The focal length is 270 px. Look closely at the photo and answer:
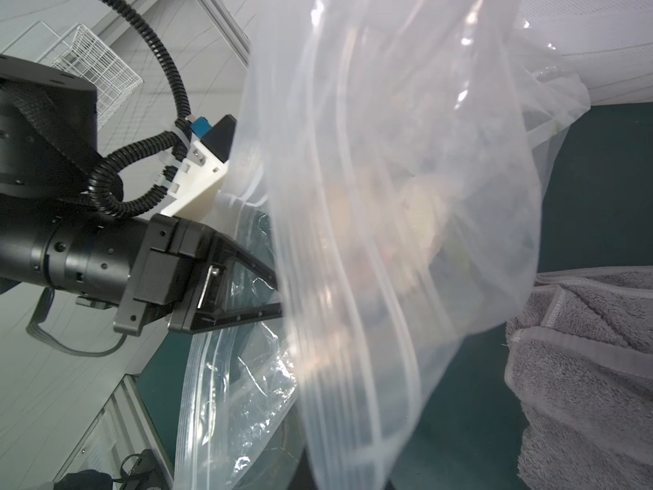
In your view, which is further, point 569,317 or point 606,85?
point 606,85

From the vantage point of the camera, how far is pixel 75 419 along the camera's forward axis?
22.72 inches

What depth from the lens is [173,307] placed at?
0.535ft

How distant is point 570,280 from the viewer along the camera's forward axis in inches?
11.84

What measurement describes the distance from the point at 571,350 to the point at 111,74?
2.593ft

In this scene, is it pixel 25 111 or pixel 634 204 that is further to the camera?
pixel 634 204

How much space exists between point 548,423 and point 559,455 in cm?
2.3

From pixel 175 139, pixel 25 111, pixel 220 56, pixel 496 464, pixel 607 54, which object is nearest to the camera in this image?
pixel 25 111

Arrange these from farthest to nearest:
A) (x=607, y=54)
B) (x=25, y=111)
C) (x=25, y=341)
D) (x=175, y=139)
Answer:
(x=25, y=341), (x=607, y=54), (x=175, y=139), (x=25, y=111)

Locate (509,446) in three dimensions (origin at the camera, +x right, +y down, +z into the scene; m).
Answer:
(0.174, 0.179, 0.261)

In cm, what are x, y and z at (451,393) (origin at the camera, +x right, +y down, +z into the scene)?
(13.9, 15.3, 30.5)

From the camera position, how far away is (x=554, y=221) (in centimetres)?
34.2

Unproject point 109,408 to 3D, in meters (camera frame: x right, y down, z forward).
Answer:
(-0.462, 0.324, 0.587)

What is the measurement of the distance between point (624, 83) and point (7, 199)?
64.2cm

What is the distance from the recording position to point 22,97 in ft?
0.448

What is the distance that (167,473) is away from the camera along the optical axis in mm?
434

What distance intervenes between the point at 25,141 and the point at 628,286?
1.610 feet

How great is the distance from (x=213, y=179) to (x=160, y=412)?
1.686 ft

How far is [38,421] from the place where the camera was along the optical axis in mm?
537

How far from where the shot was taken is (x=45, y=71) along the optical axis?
5.94 inches

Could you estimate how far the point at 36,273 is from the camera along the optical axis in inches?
6.50

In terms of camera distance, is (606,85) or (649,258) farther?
(606,85)

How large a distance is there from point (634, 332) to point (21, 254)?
1.585ft
